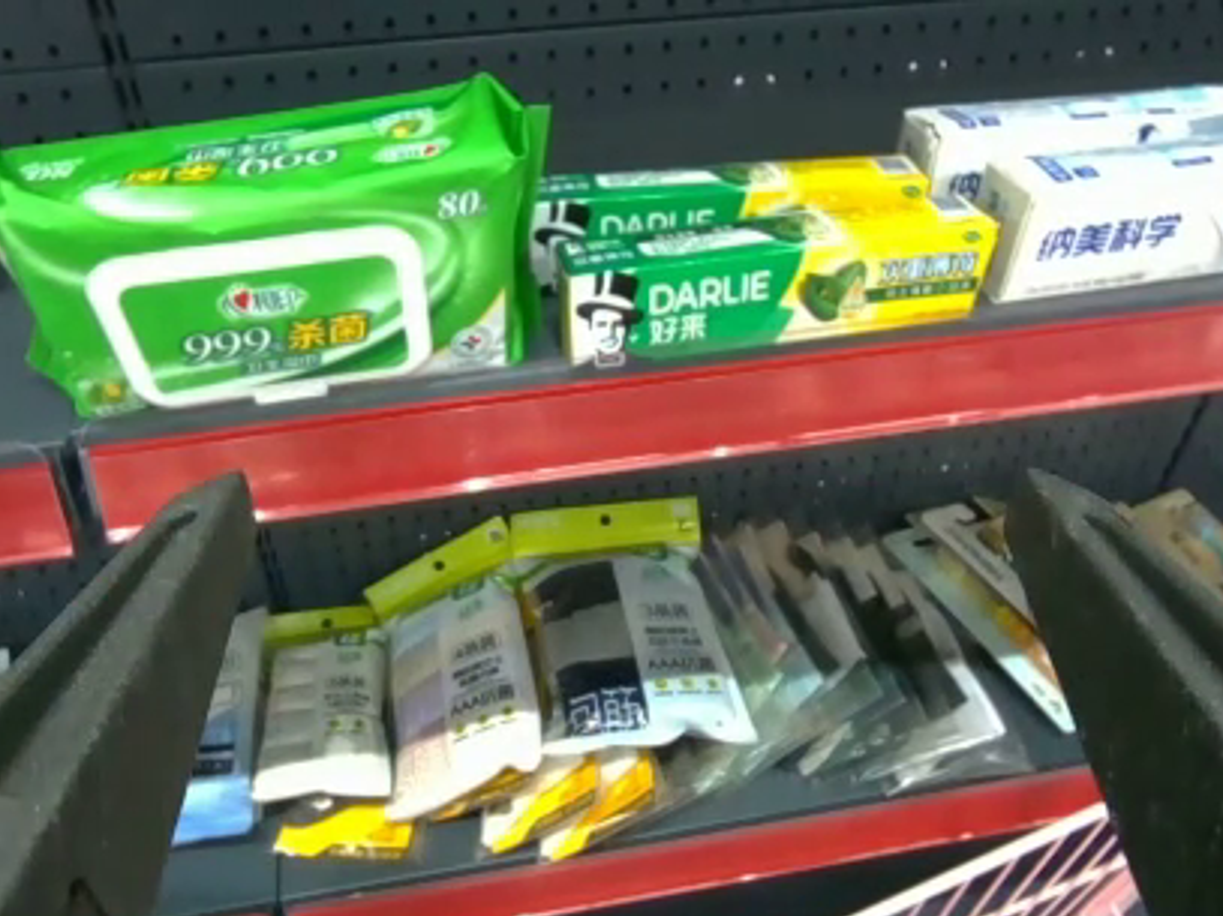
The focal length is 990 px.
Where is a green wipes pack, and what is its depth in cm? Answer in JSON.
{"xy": [262, 256], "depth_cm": 35.0}
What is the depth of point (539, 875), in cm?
81.9
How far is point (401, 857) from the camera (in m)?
0.79
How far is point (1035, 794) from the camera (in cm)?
101.2
